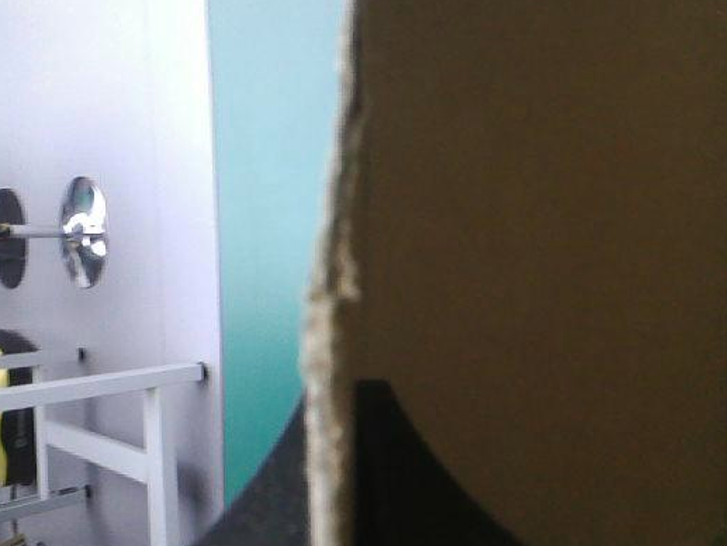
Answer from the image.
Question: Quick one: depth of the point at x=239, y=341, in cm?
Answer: I'd say 54.7 cm.

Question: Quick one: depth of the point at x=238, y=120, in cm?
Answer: I'd say 53.1 cm.

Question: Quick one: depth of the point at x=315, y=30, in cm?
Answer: I'd say 45.8 cm.

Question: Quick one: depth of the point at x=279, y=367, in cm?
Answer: I'd say 51.1 cm.

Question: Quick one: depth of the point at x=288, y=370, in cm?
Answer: I'd say 50.3 cm.

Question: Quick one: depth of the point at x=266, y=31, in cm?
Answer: I'd say 49.6 cm.

